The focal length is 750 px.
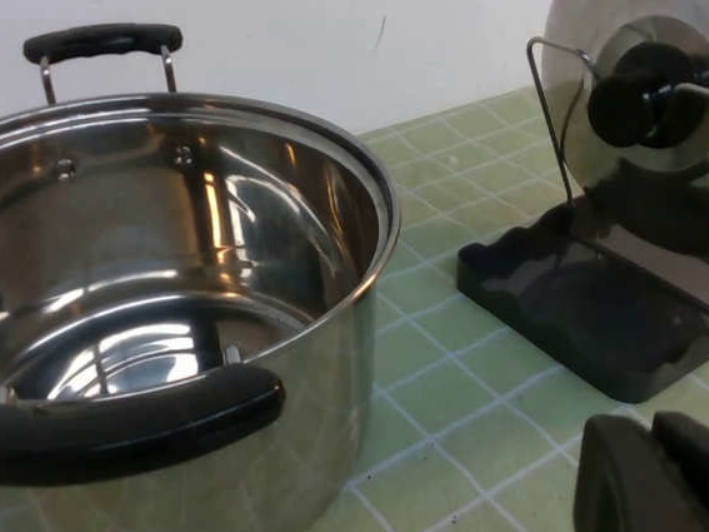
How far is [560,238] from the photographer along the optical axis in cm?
52.7

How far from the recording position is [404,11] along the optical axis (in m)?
0.636

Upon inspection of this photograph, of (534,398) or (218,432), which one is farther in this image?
(534,398)

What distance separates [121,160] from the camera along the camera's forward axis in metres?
0.413

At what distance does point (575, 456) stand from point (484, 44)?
43.9 cm

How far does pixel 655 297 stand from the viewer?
1.545ft

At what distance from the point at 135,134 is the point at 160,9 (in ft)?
0.518

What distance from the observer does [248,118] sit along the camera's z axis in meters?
0.403

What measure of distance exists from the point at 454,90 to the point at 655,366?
1.243 ft

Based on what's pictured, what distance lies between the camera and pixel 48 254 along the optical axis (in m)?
0.412

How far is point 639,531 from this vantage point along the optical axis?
0.260 feet

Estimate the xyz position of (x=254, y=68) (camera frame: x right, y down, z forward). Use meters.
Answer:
(-0.078, -0.153, 0.589)

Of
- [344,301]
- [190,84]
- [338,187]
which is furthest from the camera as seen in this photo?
[190,84]

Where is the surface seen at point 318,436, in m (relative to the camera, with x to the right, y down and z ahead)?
(-0.015, 0.069, 0.305)

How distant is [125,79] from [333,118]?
7.38 inches

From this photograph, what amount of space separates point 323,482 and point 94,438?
17.1 cm

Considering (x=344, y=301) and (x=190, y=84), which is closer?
(x=344, y=301)

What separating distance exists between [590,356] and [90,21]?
38.1 cm

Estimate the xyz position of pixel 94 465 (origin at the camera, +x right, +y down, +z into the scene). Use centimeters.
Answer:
(-6.2, 4.7, 17.8)

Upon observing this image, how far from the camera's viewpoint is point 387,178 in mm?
340

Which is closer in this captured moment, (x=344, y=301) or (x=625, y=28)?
(x=344, y=301)

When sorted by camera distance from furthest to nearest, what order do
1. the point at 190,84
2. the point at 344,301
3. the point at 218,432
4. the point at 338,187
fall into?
the point at 190,84, the point at 338,187, the point at 344,301, the point at 218,432

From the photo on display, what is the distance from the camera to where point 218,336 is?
1.484ft
